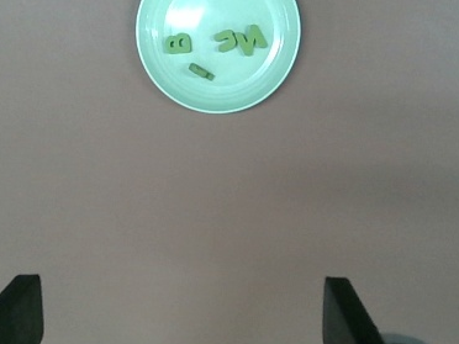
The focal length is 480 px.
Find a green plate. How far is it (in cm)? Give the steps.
Location: (217, 14)
Edges: (136, 30), (300, 30)
Span in the image = 300 - 136 = 164 px
Real span ≈ 20.0 cm
Distance from the camera = focal length · real span / span in the image = 480 · 20.0 / 164 = 58.5 cm
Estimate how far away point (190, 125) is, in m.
0.625
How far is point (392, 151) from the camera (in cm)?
61.7
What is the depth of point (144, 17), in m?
0.588
